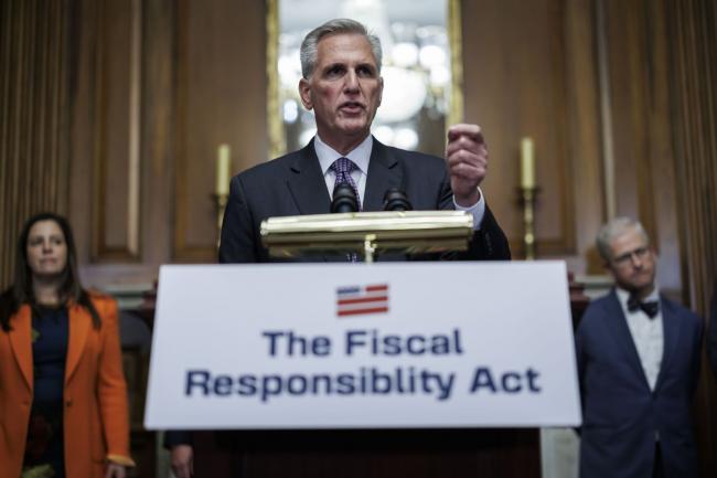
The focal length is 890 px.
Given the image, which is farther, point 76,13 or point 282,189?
point 76,13

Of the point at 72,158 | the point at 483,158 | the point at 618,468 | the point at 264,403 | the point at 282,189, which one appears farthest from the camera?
the point at 72,158

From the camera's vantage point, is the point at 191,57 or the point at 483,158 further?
the point at 191,57

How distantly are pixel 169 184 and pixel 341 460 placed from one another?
3.60 m

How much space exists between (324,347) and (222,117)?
3783 millimetres

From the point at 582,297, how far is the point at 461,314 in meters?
2.83

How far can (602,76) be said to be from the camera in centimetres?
477

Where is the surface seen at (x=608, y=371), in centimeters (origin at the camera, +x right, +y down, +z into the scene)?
(100, 53, 357)

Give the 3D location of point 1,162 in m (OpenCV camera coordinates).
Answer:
(-1.85, -0.40, 4.61)

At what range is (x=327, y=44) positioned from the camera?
2170 millimetres

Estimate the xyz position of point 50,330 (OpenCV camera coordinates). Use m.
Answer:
(-1.26, 0.37, 3.62)

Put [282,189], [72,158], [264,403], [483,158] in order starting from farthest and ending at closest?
[72,158], [282,189], [483,158], [264,403]

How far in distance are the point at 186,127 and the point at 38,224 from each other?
1.15 meters

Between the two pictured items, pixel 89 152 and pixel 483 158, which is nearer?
pixel 483 158

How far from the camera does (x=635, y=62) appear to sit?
15.6ft

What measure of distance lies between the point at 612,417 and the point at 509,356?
2489 millimetres

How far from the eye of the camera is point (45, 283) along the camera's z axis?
3830 mm

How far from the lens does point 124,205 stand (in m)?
4.70

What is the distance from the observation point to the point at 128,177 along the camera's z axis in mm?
4699

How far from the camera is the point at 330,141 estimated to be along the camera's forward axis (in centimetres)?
216

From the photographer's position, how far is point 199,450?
4.31 ft

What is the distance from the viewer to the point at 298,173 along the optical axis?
211 centimetres

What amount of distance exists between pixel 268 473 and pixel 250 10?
400cm
